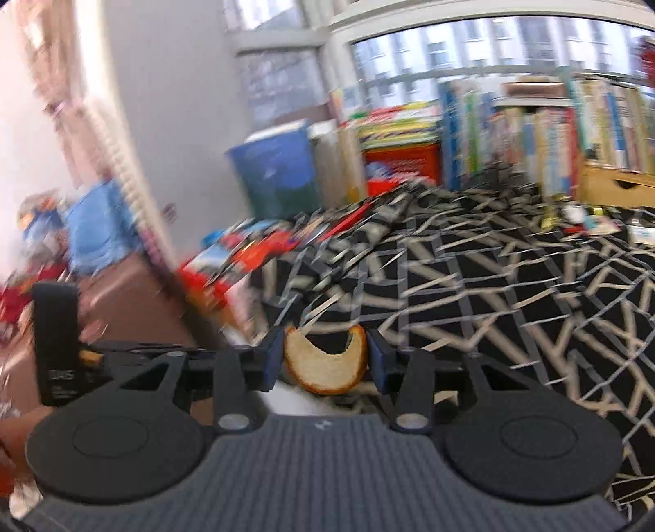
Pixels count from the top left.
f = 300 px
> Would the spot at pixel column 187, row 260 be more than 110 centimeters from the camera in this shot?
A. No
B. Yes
A.
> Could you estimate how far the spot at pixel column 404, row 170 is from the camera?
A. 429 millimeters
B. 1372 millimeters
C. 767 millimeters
C.
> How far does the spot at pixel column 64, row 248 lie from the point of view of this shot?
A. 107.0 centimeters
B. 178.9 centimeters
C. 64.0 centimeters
C.
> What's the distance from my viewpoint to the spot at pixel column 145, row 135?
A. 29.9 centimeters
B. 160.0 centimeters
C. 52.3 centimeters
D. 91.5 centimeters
C.
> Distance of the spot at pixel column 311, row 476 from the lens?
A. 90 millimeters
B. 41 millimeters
B.
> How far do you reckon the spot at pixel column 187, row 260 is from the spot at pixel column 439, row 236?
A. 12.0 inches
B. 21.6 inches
B.
